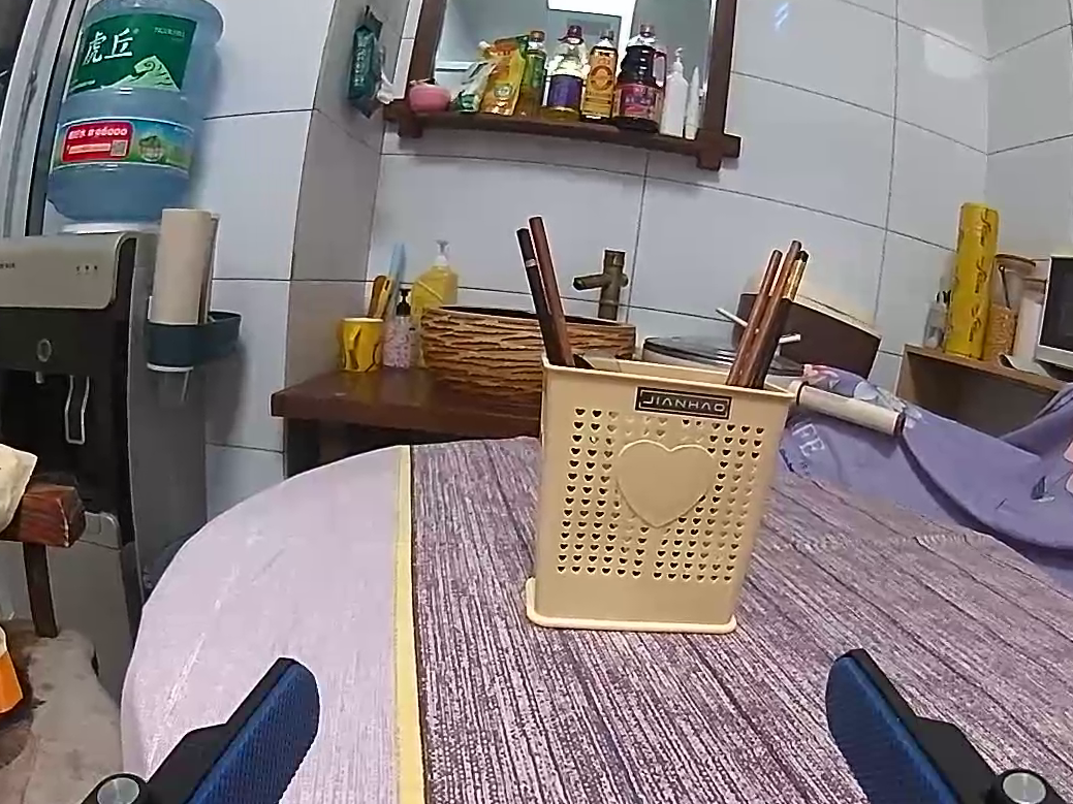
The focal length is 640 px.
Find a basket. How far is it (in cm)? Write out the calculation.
Position in the image: (647, 529)
Edges: (540, 489), (763, 509)
Size in pixels = sqrt((763 - 540)^2 + (509 - 489)^2) = 224 px
True size ≈ 13.2 cm
Depth = focal length * true size / size in pixels = 640 * 13.2 / 224 = 37.7 cm
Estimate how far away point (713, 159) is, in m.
1.23
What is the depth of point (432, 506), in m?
0.53
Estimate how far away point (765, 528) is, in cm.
58.3
